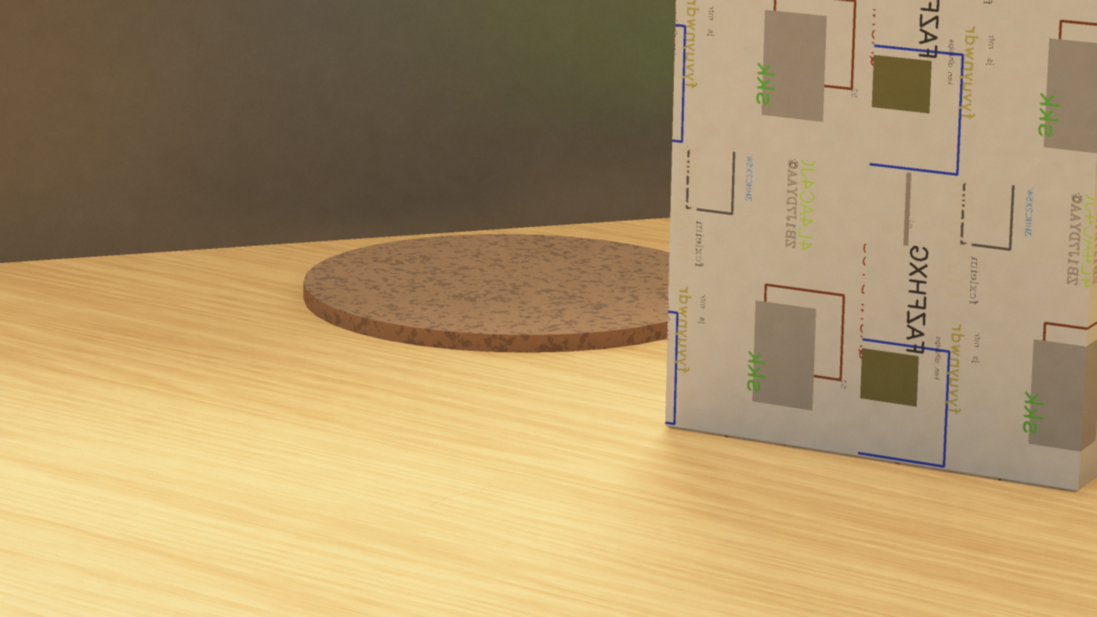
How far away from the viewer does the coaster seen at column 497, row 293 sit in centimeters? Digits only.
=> 81.9
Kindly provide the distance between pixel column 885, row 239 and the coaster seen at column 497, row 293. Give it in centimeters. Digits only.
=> 14.4
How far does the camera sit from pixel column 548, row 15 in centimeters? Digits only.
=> 89.0
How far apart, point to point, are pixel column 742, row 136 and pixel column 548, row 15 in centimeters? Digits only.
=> 19.1
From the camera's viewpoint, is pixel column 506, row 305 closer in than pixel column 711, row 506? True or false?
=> False.
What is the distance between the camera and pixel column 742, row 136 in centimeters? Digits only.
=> 70.7
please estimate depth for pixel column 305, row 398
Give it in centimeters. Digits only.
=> 74.6
